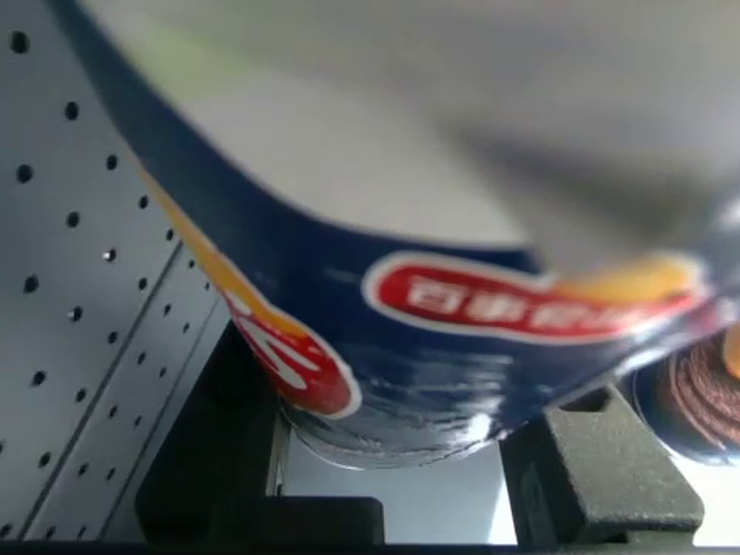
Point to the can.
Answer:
(469,293)

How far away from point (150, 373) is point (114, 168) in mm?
93

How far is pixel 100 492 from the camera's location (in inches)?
7.88

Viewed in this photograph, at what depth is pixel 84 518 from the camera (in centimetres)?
19.4

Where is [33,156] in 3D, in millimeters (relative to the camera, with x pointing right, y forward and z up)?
(-96, 138, 34)

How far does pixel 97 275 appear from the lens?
0.172m

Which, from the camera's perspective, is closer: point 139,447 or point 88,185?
point 88,185

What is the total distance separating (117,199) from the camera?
0.565ft

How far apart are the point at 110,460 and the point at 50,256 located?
9.6 cm

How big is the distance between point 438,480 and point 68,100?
197 mm

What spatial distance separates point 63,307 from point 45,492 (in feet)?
0.229

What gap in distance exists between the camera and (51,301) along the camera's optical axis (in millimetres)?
155

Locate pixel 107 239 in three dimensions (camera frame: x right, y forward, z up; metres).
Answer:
(-0.092, 0.172, 0.013)

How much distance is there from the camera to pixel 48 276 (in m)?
0.152

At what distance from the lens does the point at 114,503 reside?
21.1 cm

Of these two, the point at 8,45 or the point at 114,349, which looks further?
the point at 114,349

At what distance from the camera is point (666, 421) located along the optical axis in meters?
0.226
